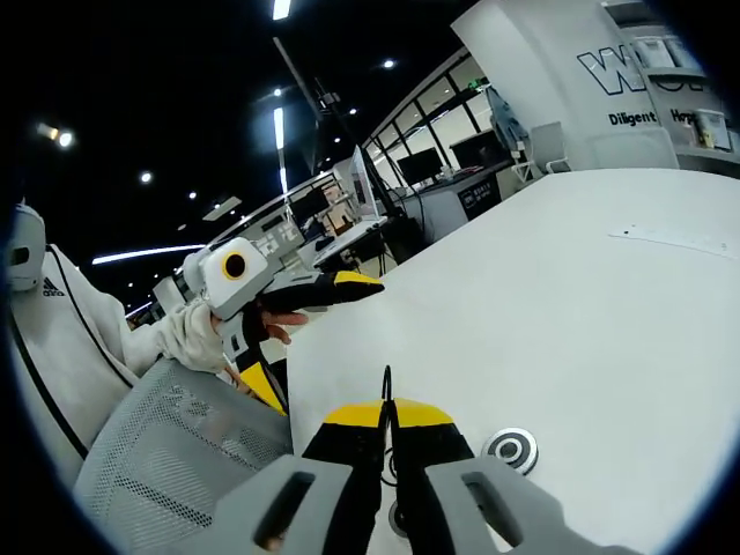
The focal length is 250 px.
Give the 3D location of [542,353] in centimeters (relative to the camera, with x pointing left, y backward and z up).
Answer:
(-16.1, -20.0, -6.9)

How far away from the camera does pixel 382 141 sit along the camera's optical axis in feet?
15.436

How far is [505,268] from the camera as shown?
1.228ft

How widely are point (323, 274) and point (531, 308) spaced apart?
0.819 ft

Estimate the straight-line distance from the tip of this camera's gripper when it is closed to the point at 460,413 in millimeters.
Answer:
112

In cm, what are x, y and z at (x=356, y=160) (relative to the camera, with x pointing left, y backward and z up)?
(8.3, -72.9, 40.8)

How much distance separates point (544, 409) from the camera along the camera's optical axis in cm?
14.9

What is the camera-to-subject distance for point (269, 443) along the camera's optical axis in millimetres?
241

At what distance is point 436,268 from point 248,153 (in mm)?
3988

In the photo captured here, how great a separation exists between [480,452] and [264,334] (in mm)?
255

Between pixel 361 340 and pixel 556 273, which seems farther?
pixel 361 340

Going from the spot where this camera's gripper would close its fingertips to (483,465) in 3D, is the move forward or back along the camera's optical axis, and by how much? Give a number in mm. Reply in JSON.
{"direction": "back", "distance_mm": 77}

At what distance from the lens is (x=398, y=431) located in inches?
2.97

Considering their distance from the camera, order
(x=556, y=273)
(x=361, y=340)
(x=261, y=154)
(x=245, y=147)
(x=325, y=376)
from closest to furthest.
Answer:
(x=556, y=273) < (x=325, y=376) < (x=361, y=340) < (x=245, y=147) < (x=261, y=154)

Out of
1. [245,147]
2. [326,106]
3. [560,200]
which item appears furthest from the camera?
[245,147]

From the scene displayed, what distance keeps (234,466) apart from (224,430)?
4.8cm

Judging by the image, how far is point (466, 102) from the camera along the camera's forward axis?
2.701 metres

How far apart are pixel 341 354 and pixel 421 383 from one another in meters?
0.173

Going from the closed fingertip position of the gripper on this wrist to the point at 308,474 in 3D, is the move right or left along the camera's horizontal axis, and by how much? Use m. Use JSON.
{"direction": "left", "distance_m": 0.024}

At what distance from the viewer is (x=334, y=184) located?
15.230 feet

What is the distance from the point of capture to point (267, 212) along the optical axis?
4759 millimetres

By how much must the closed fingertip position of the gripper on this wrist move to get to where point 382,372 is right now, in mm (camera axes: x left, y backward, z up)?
(4, -176, -52)

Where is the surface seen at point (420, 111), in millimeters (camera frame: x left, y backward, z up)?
(-668, -3468, 3013)

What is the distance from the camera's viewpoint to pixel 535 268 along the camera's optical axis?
32.8 centimetres

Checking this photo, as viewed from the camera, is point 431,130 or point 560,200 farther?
point 431,130

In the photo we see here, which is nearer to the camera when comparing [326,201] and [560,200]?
[560,200]

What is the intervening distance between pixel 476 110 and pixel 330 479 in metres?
3.904
